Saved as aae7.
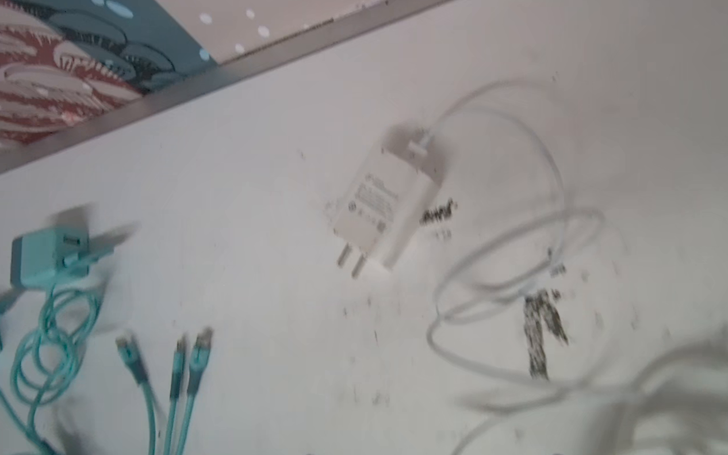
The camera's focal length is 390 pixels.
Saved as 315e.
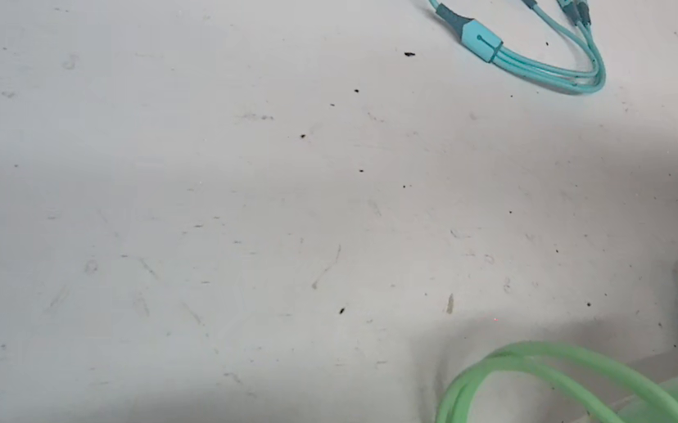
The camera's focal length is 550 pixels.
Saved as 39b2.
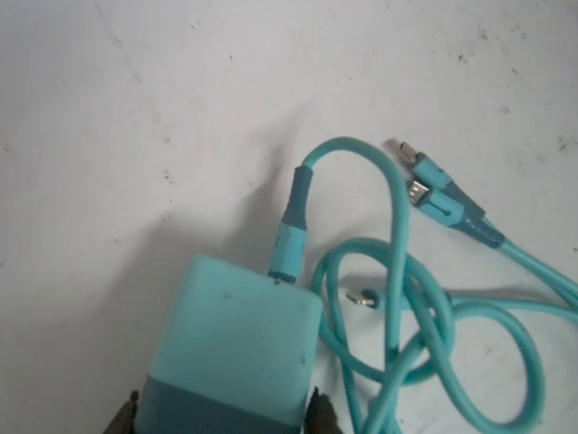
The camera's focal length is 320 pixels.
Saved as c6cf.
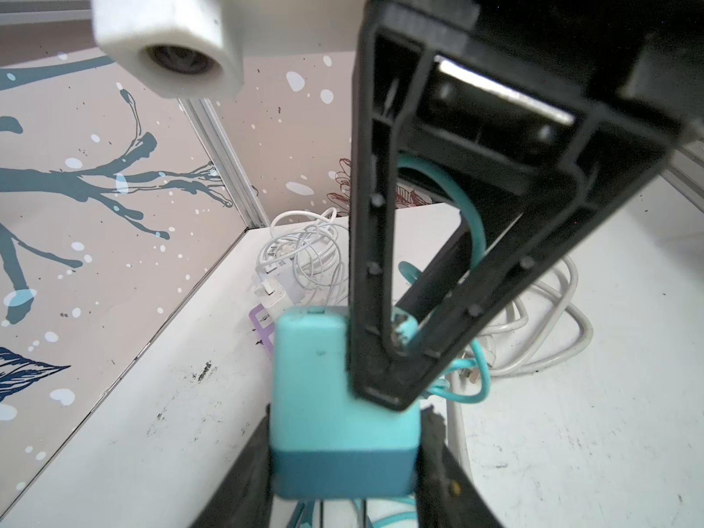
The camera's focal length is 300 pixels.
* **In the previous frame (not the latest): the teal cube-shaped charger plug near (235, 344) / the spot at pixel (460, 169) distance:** 5 in
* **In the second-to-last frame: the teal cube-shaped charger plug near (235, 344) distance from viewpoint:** 3 in
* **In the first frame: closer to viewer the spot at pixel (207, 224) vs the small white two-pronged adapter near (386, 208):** the small white two-pronged adapter near (386, 208)
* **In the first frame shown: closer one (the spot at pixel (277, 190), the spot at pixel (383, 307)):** the spot at pixel (383, 307)
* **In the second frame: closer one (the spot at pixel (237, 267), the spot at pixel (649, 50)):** the spot at pixel (237, 267)
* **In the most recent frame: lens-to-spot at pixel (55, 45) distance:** 16 in
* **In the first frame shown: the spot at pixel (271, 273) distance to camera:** 11 in
